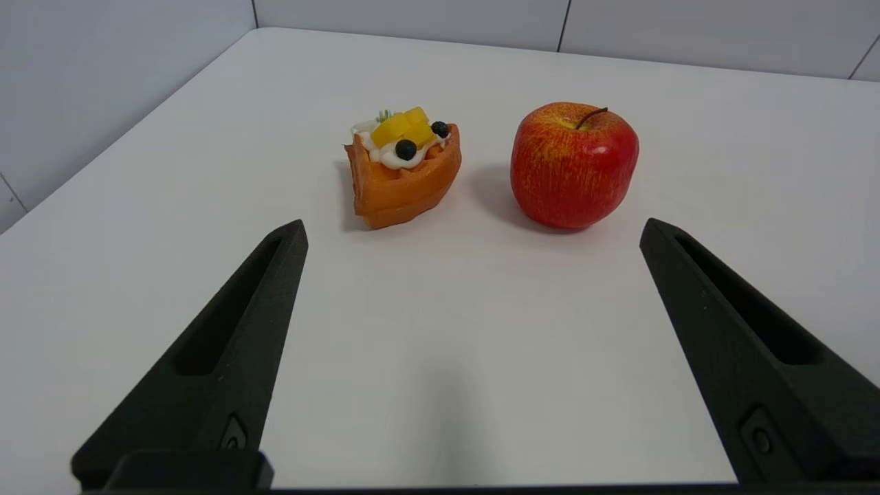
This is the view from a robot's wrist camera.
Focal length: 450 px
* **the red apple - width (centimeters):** 7.3
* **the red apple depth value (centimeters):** 25.6
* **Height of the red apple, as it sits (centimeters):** 6.8
